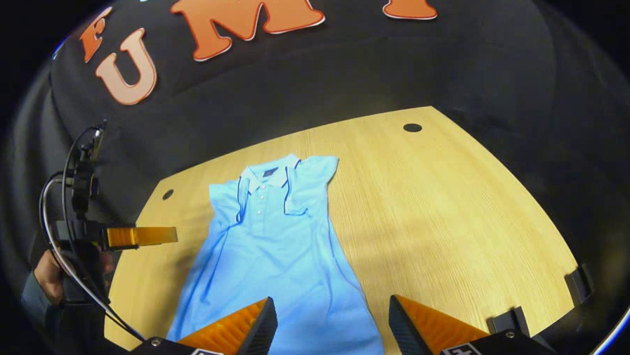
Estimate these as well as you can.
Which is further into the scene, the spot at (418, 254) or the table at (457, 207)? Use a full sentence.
Between the spot at (418, 254) and the table at (457, 207), the more distant from the lens is the table at (457, 207).
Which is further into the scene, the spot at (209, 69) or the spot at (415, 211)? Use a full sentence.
Between the spot at (209, 69) and the spot at (415, 211), the more distant from the lens is the spot at (209, 69).
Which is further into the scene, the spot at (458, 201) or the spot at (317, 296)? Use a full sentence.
Between the spot at (458, 201) and the spot at (317, 296), the more distant from the lens is the spot at (458, 201).
